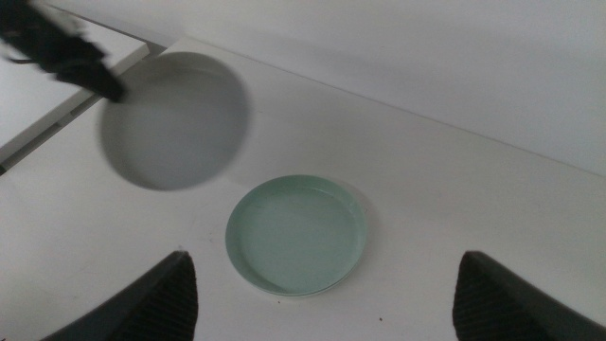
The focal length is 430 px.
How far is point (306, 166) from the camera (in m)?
0.663
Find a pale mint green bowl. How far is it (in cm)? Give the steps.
Location: (295, 233)
Endpoints: (225, 235), (365, 235)
Apparent size = 365 - 225 = 140 px
Real size ≈ 18.5 cm
Distance = focal length · real size / apparent size = 430 · 18.5 / 140 = 56.8 cm
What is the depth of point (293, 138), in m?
0.705
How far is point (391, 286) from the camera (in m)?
0.523
